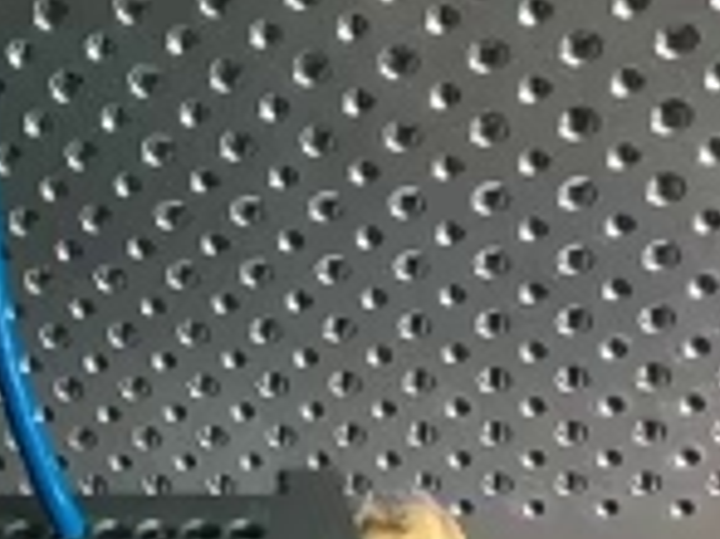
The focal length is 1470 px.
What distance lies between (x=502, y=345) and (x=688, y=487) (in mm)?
74

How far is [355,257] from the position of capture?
0.39 meters

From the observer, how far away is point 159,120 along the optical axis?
1.192 feet

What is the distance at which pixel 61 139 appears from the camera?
0.37 m

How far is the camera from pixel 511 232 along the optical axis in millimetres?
382

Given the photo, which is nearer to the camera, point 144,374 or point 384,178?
point 384,178

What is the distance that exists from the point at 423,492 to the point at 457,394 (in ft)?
0.13

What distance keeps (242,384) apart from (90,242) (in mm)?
62

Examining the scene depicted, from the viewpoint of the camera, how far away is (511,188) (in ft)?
1.23

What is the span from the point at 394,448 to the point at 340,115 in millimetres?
113

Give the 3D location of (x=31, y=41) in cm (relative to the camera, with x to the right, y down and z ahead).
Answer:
(-7.8, -5.5, 35.0)

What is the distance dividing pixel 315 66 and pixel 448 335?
8.7cm

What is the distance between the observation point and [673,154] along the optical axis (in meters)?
0.37

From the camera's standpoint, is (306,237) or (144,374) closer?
(306,237)

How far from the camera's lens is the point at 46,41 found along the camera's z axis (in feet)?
1.15

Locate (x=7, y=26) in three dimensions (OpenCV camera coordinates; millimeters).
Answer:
(-84, -59, 348)

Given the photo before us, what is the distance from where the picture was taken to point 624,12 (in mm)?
347

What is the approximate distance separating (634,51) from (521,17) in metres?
0.03

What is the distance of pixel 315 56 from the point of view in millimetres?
356

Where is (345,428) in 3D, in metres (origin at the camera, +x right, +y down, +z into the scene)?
(-0.004, 0.046, 0.429)
